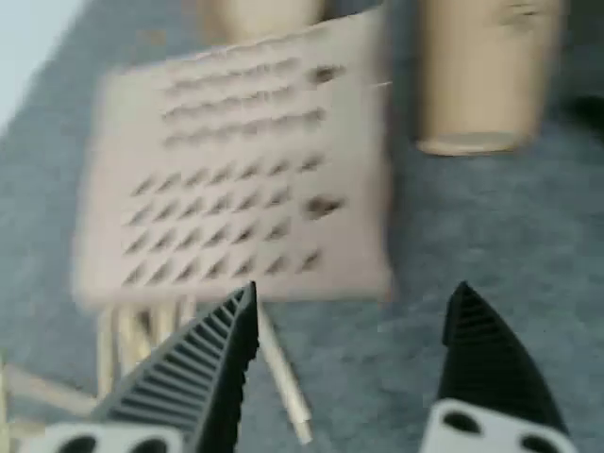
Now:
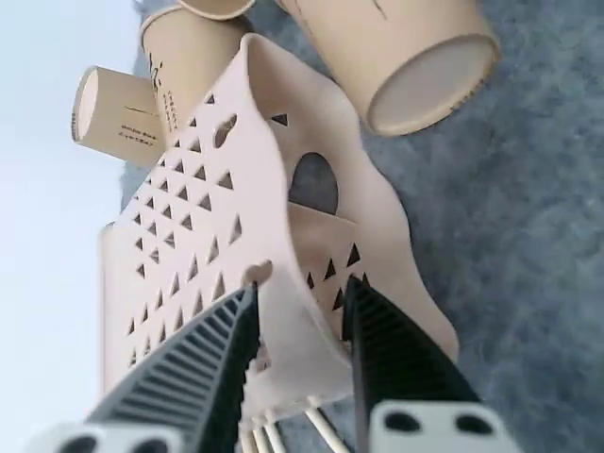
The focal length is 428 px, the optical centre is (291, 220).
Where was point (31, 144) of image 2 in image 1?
[0, 38]
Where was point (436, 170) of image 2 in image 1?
[428, 170]
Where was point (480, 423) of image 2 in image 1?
on the gripper
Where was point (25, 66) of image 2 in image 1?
out of view
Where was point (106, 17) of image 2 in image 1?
out of view
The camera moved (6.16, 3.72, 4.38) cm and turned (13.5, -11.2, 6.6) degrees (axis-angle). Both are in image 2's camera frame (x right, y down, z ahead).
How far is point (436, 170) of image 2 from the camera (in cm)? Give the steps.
Same point in image 1: (428, 170)
Lens distortion: small
With the camera's turn undone = (428, 170) rotated by (-13.5, 11.2, -6.6) degrees = (526, 250)
Disparity in x = 526 - 436 = 90 px
Pixels from centre = 526 - 291 = 235 px
Depth = (focal length * move right - pixels from centre * move ahead) / disparity = (428 * 6.16 - 235 * 4.38) / 90 = (2636.48 - 1029.3) / 90 = 1607.18 / 90 = 17.9 cm
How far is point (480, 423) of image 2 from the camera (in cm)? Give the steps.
Same point in image 1: it moves with the camera, so can't triangulate
Depth ~ 7.4 cm
